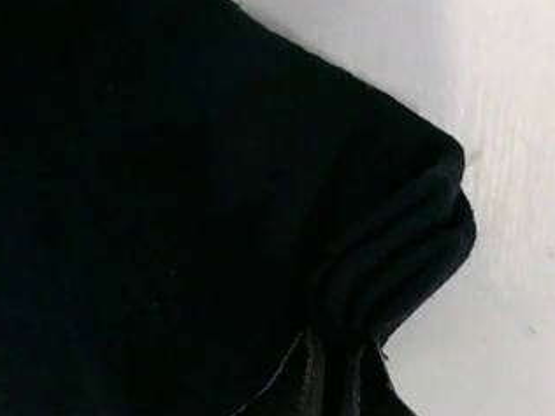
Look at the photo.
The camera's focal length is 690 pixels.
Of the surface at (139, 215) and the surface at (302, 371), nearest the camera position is the surface at (302, 371).
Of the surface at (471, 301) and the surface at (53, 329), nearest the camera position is the surface at (53, 329).
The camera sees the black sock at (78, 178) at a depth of 13.8 centimetres.
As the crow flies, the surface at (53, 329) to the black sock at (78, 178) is 3.1 centimetres.
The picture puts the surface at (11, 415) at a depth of 14.5 centimetres.
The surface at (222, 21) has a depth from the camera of 13.6 centimetres.
